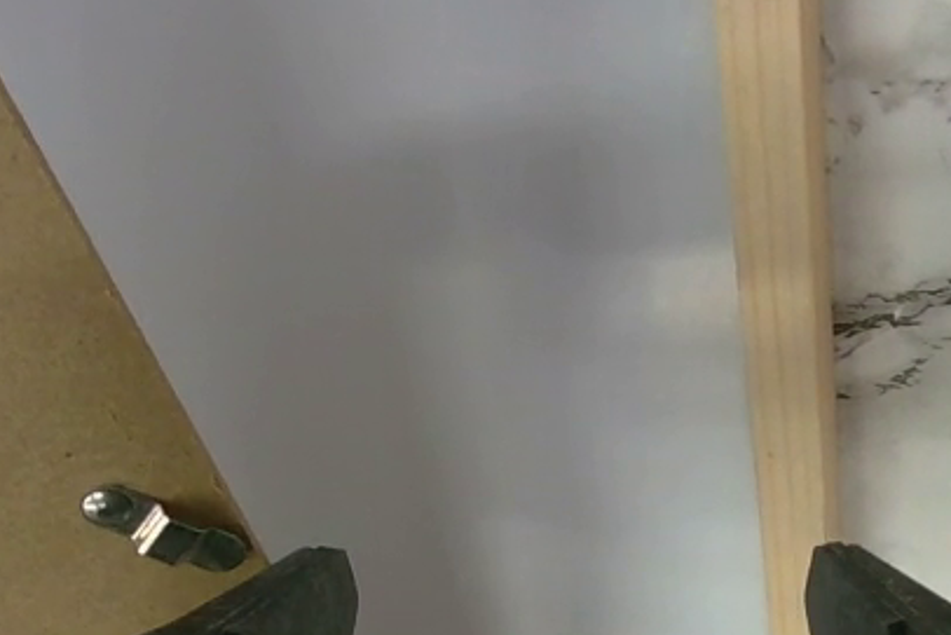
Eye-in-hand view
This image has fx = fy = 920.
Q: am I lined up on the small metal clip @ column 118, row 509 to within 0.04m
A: no
